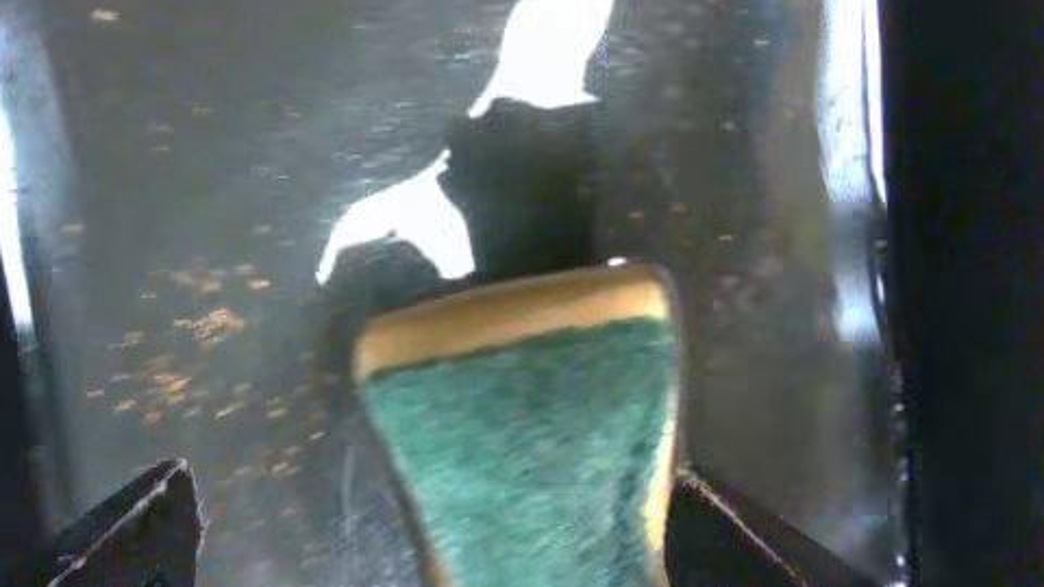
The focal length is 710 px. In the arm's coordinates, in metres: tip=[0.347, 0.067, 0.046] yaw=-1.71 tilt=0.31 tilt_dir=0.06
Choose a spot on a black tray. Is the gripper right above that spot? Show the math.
Black tray: at (175, 114)
Going straight down, the gripper lands at: (444, 388)
Gap right in the image ≈ -0.054 m
Gap up in the image ≈ 0.054 m
Image right, in the arm's axes = (cos(yaw), sin(yaw)) = (cos(-1.71), sin(-1.71)) = (-0.139, -0.990)
Image up, in the arm's axes = (-sin(yaw), cos(yaw)) = (0.990, -0.139)
Move = gap right × image right + gap up × image up = -0.054 × (-0.139, -0.990) + 0.054 × (0.990, -0.139) = (0.061, 0.046) m
Target = tip + move = (0.347, 0.067) + (0.061, 0.046) = (0.408, 0.113) m
Length of the move = √(0.061² + 0.046²) = 0.076 m
Lined up (within 0.02 m)? 0.076 ≥ 0.02, so no
